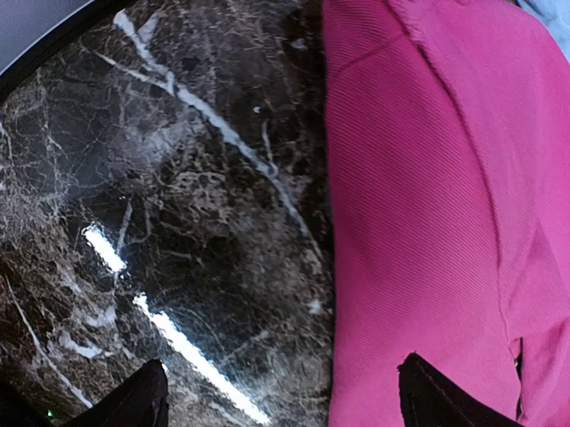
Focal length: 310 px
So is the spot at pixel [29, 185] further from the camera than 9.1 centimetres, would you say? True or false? True
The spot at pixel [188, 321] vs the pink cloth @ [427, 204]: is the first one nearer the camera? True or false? False
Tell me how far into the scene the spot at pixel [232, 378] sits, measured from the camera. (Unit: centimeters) 15.4 centimetres from the camera.
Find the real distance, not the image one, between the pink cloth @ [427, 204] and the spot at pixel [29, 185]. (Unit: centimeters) 18.5 centimetres
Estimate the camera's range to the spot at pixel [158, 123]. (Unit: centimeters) Estimated at 12.9 centimetres.
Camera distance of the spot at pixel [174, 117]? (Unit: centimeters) 13.1 centimetres from the camera.
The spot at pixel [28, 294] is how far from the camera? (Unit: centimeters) The spot at pixel [28, 294] sits about 12.1 centimetres away.
